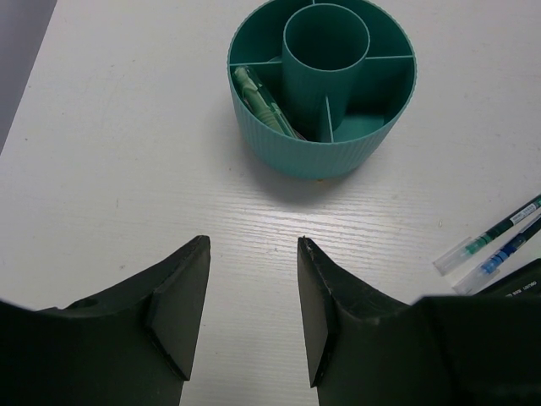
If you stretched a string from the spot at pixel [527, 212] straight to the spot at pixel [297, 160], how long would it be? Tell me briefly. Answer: Best guess: 23.1 cm.
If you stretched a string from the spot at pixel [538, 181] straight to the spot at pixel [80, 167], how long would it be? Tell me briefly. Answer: Best guess: 45.9 cm.
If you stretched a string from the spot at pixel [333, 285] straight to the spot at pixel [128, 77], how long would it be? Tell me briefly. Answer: Best guess: 36.7 cm.
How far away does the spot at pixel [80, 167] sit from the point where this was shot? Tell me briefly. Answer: About 33.7 cm.
